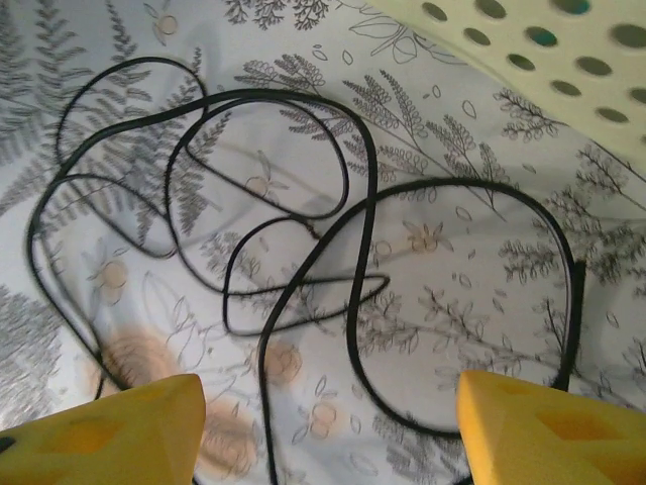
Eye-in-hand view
Query: Estimate the gripper-frame move that brings the fingertips to the pale yellow basket at <572, 55>.
Result: 6.1 cm to the right, 7.3 cm up and 3.8 cm forward in the hand's frame.
